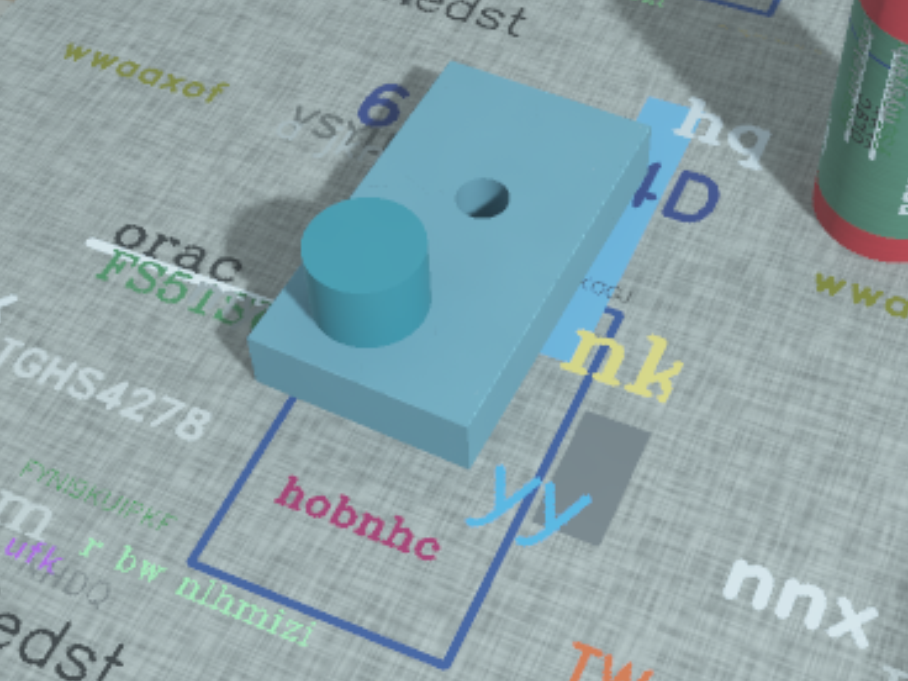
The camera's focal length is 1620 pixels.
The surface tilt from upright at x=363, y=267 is 90°.
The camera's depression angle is 53°.
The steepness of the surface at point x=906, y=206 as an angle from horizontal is 90°.
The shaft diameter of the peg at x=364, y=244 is 1.9 in.
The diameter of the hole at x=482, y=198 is 0.9 in.
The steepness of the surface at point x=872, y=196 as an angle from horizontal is 90°.
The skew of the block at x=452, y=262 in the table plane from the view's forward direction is 30°.
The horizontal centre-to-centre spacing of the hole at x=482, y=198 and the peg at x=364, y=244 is 2.7 in.
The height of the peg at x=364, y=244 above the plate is 1.3 in.
